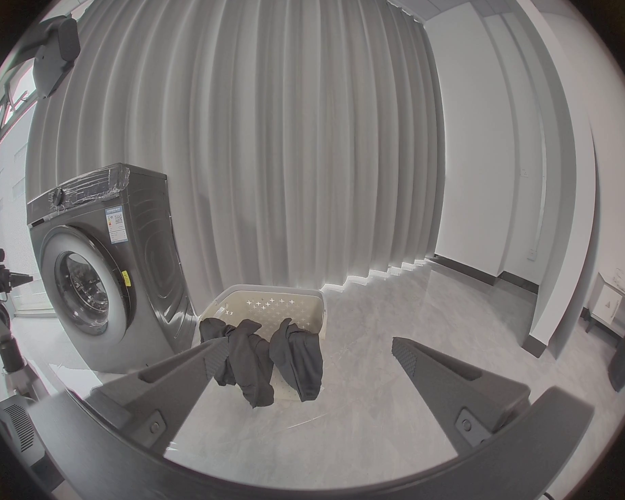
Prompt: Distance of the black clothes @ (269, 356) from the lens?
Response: 38.2 cm

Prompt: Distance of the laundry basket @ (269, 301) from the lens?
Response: 67.3 cm

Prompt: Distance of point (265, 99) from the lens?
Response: 77.0 cm

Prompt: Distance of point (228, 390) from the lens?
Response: 54.1 cm

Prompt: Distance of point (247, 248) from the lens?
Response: 100.5 cm

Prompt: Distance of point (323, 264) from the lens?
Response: 122.5 cm

